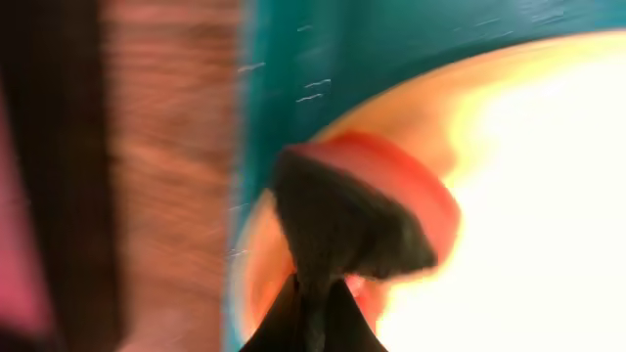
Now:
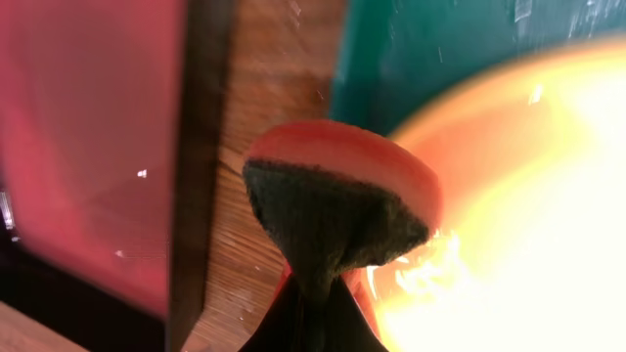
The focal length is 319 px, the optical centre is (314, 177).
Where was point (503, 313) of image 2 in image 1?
[498, 321]
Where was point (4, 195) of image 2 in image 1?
out of view
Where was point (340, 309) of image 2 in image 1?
on the gripper
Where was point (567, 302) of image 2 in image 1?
[579, 307]
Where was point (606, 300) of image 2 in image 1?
out of view
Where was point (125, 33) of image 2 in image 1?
out of view
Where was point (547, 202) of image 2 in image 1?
[561, 183]
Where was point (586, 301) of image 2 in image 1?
[603, 305]
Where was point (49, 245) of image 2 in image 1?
out of view
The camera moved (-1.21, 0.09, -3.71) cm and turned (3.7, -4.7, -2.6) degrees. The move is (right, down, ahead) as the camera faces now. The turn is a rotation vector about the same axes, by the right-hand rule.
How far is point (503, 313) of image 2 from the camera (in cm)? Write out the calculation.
In image 1: (498, 321)
Lens distortion: small
Corrected for the turn = (498, 321) rotated by (-3.7, 4.7, 2.6) degrees = (534, 365)
Shift in y = 365 - 313 = 52 px
Pixels from centre = 365 - 177 = 188 px
Depth = (focal length · move down - pixels from centre · move ahead) / shift = (319 · 0.09 - 188 · (-3.71)) / 52 = (28.71 - (-697.48)) / 52 = 726.19 / 52 = 14.0 cm
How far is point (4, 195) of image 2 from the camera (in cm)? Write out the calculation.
In image 1: out of view, so can't triangulate
Depth ≈ 23.5 cm
